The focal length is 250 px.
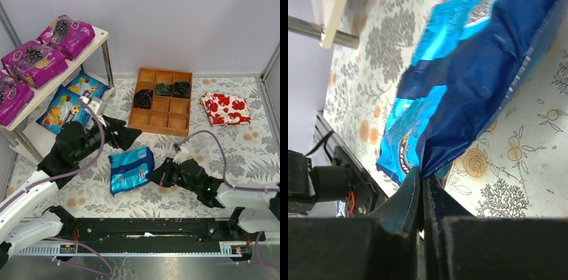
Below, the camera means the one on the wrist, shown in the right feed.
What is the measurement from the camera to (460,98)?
0.121m

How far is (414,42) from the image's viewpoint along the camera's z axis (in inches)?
12.82

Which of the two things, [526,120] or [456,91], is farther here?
[526,120]

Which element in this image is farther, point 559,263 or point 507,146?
point 507,146

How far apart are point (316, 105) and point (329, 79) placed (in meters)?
0.106

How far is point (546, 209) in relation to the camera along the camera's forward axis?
0.182 metres

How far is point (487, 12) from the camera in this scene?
13.5 cm

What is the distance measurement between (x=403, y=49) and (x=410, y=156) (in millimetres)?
254

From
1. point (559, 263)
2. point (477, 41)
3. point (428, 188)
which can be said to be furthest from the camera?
point (477, 41)

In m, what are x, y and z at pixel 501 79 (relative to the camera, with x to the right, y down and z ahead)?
(0.035, -0.029, 0.120)

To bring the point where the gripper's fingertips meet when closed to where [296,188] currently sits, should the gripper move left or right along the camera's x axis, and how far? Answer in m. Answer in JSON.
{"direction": "left", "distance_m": 0.187}

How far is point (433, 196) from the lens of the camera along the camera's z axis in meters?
0.097

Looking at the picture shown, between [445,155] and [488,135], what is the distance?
0.115 m

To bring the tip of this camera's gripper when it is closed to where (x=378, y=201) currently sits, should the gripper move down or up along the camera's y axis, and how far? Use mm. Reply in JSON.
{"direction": "down", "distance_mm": 73}

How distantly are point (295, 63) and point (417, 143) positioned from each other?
60.7cm

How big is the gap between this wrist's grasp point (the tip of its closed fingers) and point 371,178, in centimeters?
27.4

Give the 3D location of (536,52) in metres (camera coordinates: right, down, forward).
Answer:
(0.054, -0.044, 0.126)

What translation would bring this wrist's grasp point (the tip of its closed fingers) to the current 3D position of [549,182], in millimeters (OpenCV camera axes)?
(90, 10, 32)

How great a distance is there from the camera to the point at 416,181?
0.376 feet

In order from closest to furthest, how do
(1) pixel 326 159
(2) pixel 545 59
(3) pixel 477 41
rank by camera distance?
(3) pixel 477 41 < (2) pixel 545 59 < (1) pixel 326 159

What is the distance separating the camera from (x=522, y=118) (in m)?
0.201

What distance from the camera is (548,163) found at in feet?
0.599

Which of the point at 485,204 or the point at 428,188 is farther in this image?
the point at 485,204

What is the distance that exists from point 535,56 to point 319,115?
2.104ft

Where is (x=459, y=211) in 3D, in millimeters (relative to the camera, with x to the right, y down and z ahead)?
(10, 24, 83)

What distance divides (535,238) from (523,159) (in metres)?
0.177

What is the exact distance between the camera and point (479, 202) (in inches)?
9.06
